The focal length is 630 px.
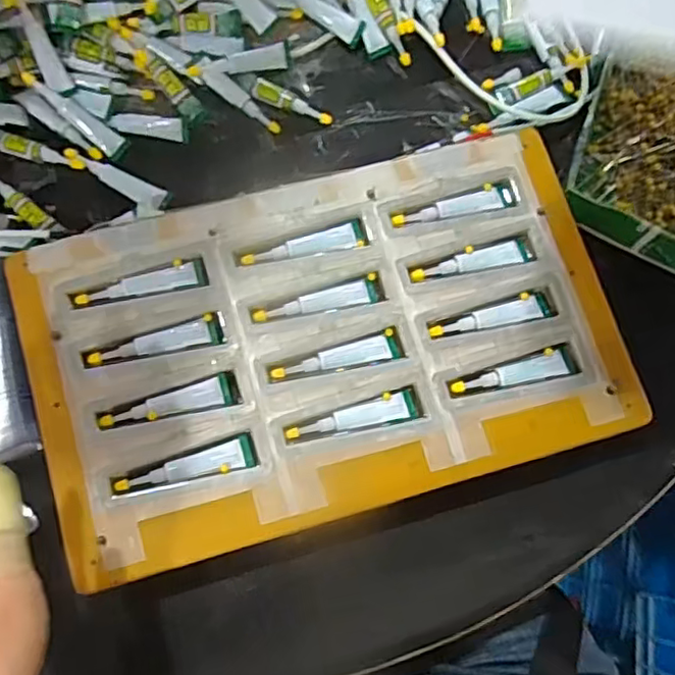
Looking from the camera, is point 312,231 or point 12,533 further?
point 312,231

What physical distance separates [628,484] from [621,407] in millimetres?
72

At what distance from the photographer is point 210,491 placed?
388 mm

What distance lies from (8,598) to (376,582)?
24.8 centimetres

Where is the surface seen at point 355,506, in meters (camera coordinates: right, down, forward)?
(0.011, 0.108, 0.395)

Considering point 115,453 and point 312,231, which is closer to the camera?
point 115,453

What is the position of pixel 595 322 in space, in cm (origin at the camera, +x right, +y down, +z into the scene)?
(17.6, -0.9, 44.0)

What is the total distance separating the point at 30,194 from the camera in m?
0.463

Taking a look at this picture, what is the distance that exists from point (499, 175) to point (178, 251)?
230 millimetres

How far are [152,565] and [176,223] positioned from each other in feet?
0.733

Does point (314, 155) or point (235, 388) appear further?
point (314, 155)

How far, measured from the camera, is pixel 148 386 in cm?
40.1

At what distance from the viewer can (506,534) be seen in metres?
0.449

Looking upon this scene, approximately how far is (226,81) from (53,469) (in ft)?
1.019

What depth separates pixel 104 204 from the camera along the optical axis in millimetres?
462

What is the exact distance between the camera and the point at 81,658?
15.26 inches

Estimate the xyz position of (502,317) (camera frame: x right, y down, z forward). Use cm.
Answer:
(11.2, -1.3, 43.7)

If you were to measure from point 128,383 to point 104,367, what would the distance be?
19mm

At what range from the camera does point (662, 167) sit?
0.507 metres

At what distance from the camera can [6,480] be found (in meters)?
0.282

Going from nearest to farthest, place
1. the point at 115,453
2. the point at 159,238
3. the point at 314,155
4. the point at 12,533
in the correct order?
the point at 12,533 < the point at 115,453 < the point at 159,238 < the point at 314,155

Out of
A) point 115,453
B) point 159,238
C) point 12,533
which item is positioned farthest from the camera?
point 159,238

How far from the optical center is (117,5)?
0.485 m
